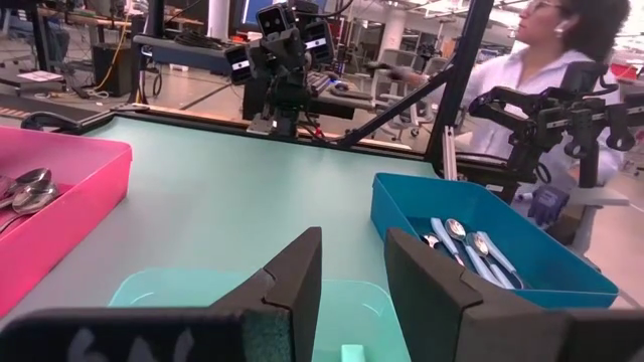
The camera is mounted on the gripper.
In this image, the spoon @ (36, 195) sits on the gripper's left.
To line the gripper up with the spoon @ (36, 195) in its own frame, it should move 13.4 inches left and 3.3 inches down.
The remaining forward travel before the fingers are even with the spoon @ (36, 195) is 9.6 inches.
